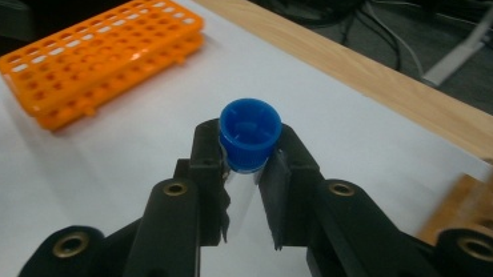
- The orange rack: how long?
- Roughly 0.239 metres.
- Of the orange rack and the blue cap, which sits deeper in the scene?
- My answer is the orange rack.
